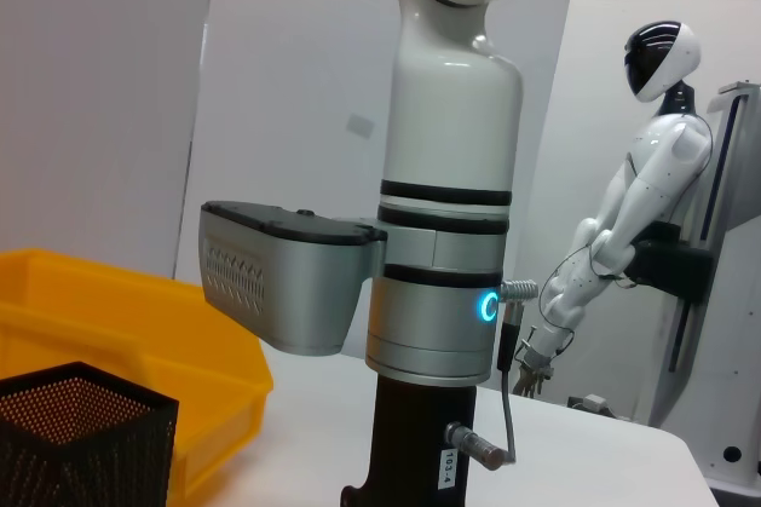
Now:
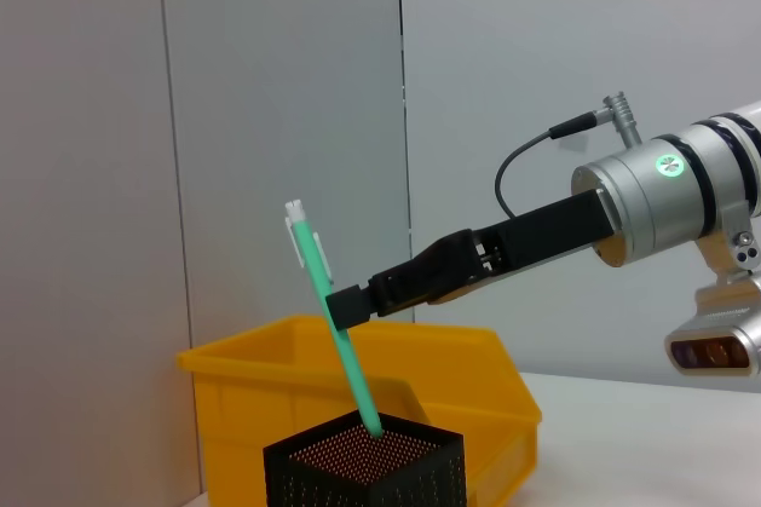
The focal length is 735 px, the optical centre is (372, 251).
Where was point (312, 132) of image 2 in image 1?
[90, 54]
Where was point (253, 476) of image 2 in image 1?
out of view
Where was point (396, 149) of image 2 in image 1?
[184, 92]
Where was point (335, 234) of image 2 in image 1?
[99, 168]
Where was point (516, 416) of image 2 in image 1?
[248, 384]
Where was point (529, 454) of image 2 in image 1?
[253, 421]
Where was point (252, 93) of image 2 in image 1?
out of view
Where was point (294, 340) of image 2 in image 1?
[27, 275]
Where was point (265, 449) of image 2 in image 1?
out of view
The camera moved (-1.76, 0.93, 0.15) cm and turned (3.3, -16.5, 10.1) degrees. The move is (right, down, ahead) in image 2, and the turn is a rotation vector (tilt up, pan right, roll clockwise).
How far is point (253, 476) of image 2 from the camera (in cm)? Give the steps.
Match in image 1: out of view, so can't triangulate
Estimated depth ≈ 51.0 cm
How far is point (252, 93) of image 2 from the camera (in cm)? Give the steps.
Match in image 1: out of view, so can't triangulate
Estimated depth ≈ 63.7 cm
